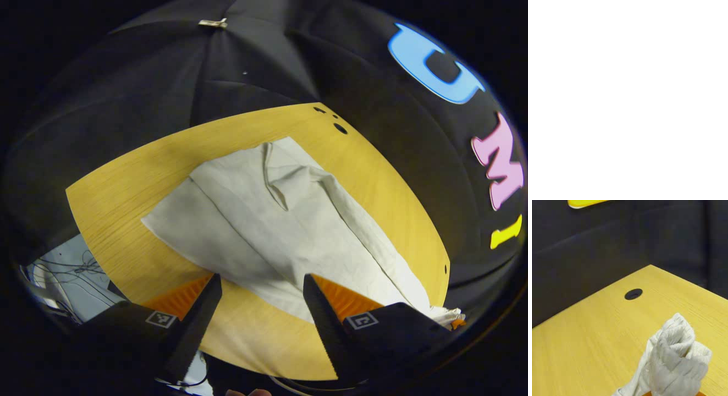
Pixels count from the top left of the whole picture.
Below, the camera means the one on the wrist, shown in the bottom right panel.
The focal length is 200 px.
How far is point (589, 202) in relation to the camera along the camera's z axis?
0.421 meters

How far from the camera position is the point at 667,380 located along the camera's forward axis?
10.5 cm

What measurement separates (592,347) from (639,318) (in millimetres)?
114

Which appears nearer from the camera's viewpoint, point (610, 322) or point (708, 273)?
point (610, 322)

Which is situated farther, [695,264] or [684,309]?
[695,264]

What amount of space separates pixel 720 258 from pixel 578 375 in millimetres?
523

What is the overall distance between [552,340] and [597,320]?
12.4 cm

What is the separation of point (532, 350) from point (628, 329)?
25.0cm

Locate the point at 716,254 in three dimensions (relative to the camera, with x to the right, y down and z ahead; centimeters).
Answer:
(25.9, -15.6, 54.5)

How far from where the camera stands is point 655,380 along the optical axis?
0.111m

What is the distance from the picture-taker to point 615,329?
388 mm

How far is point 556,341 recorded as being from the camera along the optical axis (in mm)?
418

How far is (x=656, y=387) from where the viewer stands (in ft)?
0.354

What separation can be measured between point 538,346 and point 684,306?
13.99 inches

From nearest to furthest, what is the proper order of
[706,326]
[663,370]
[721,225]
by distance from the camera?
[663,370]
[706,326]
[721,225]

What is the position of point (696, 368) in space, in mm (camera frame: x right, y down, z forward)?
(38, 47, 104)

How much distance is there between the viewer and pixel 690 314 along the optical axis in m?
0.349

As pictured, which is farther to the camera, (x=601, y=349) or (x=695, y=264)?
(x=695, y=264)

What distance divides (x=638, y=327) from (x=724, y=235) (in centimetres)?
38.9

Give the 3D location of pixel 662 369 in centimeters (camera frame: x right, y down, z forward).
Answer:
(1.8, 4.9, 11.0)

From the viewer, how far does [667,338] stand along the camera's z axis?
0.406ft

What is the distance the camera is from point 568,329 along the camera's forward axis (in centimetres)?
44.6

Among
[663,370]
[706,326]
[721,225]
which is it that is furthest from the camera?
[721,225]
